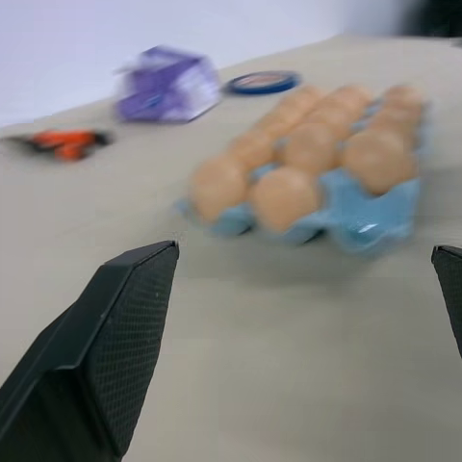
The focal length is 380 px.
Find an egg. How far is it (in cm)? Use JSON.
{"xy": [287, 194], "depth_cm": 20.1}
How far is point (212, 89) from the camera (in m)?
0.508
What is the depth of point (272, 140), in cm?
26.3
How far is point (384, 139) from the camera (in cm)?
23.1
